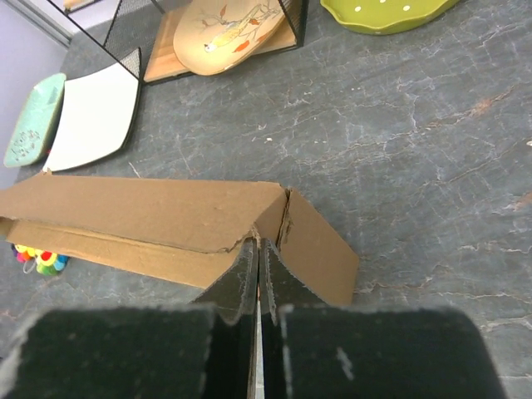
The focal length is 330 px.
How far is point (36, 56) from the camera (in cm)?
77.9
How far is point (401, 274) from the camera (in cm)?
29.6
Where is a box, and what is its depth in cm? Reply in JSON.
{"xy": [174, 230], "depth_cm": 16.0}
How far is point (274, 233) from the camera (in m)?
0.163
